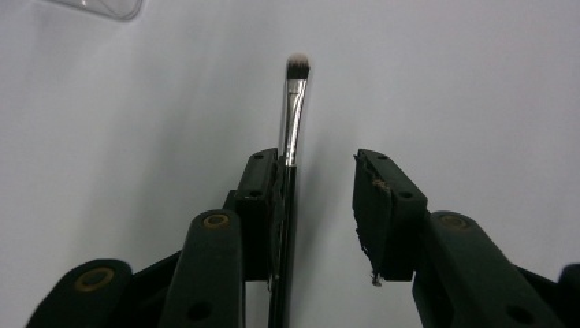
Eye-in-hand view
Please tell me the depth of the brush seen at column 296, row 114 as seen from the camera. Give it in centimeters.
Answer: around 14.2 cm
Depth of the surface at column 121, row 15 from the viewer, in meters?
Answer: around 0.144 m
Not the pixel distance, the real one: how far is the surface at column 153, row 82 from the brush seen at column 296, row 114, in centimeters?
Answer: around 7.1 cm
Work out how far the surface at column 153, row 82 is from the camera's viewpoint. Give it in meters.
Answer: around 0.145 m
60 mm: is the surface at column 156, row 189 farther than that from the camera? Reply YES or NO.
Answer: YES
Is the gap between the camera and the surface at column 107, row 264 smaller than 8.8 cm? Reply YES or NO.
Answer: YES
